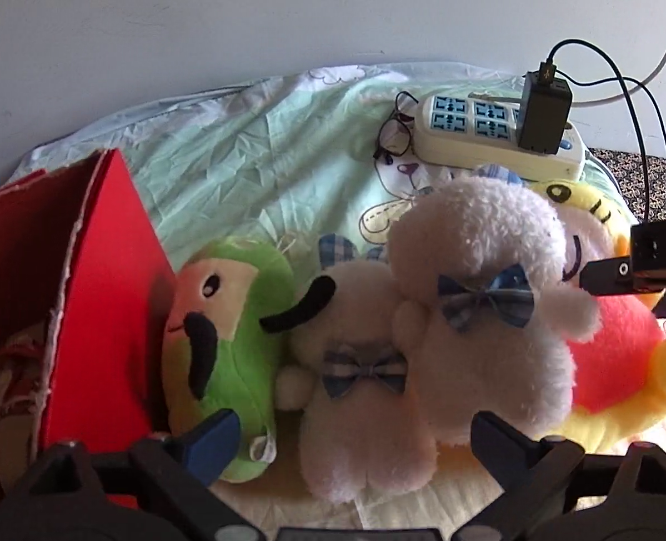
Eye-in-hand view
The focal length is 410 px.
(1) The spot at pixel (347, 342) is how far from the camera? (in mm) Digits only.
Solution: 188
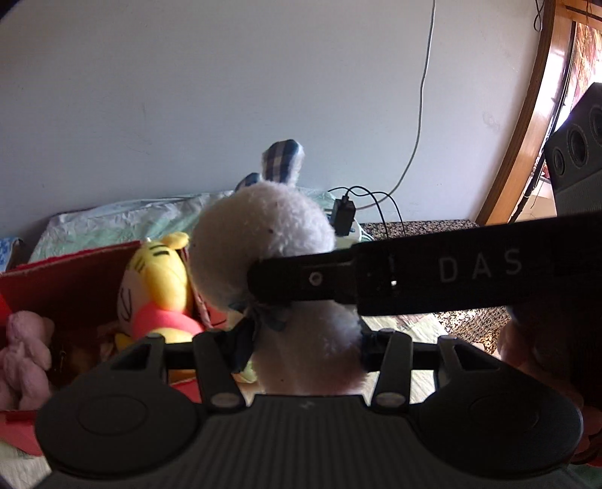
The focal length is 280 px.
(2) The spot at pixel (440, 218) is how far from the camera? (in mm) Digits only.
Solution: 1113
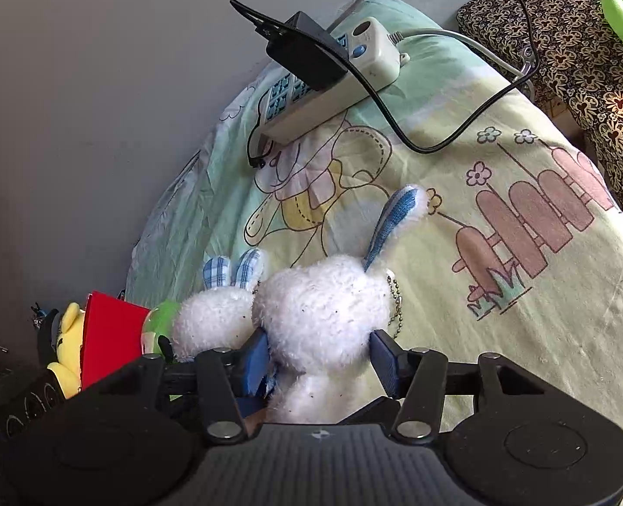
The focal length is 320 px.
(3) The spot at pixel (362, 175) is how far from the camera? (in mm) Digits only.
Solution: 242
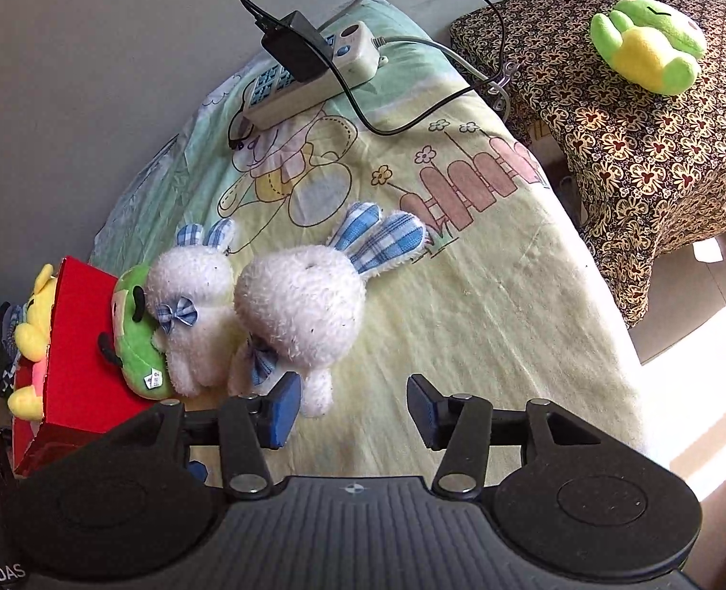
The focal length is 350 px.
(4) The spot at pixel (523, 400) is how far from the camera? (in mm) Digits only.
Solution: 161
